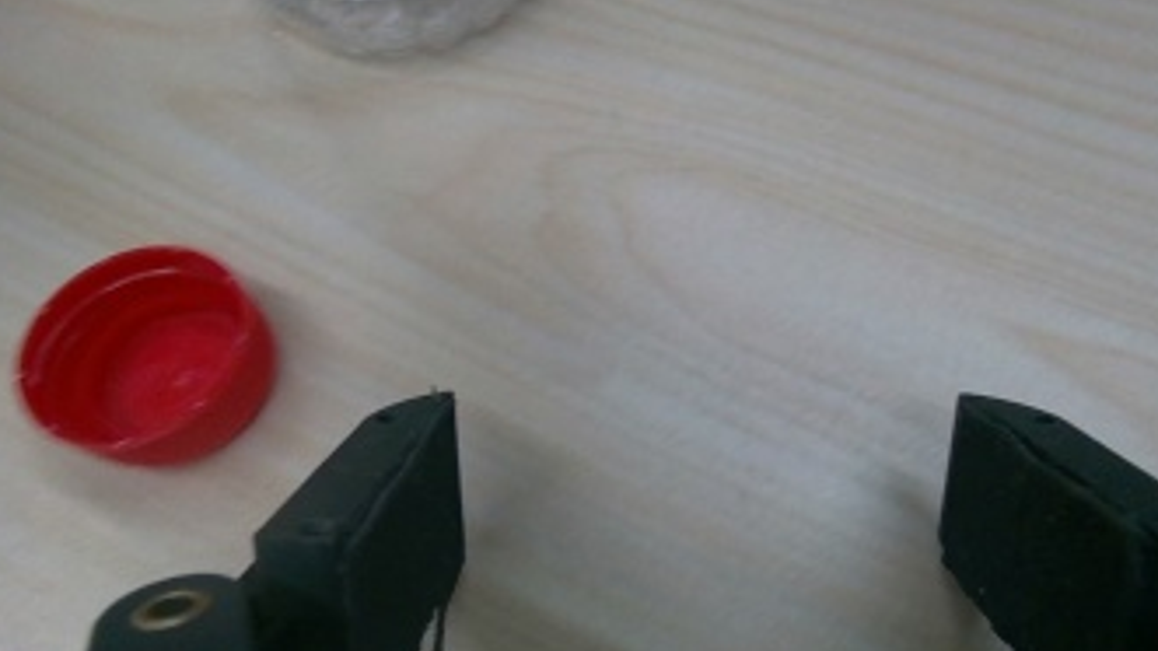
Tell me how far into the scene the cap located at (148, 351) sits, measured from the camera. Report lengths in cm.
11.8
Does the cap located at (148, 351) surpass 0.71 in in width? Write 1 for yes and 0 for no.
1
